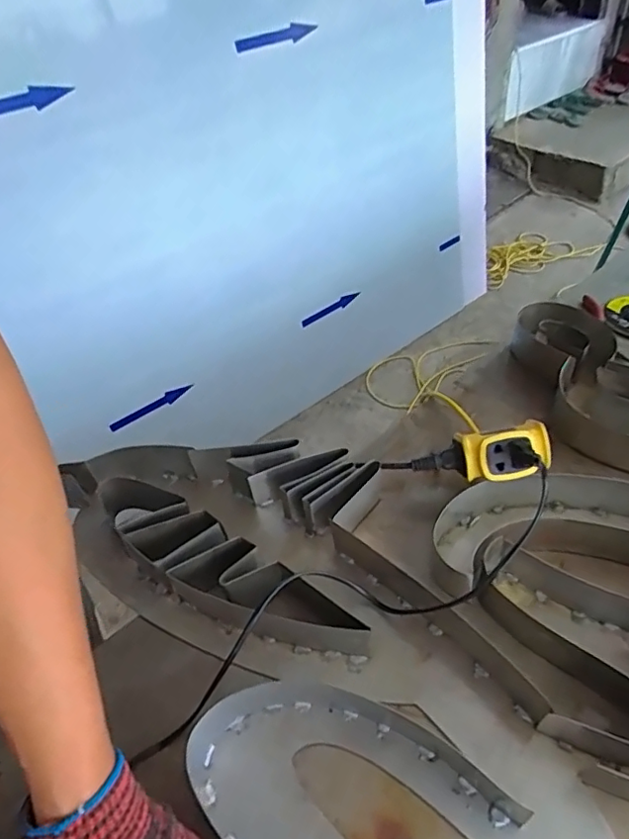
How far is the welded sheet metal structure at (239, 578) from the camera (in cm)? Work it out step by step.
Edge pixels: (89, 499), (364, 655)
True span ≈ 28.1 cm
Span in pixels = √((364 − 89)² + (655 − 499)²) = 316 px
Focal length ≈ 560 px
Distance from the camera = focal length × true span ÷ span in pixels = 560 × 28.1 ÷ 316 = 49.8 cm
